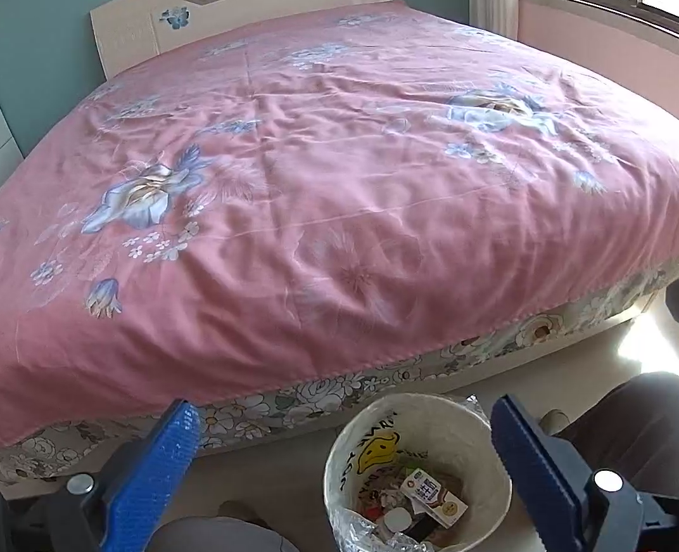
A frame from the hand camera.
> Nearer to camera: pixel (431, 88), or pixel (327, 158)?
pixel (327, 158)
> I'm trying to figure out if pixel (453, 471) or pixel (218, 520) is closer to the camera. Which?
pixel (218, 520)
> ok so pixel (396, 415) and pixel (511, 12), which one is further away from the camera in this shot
pixel (511, 12)
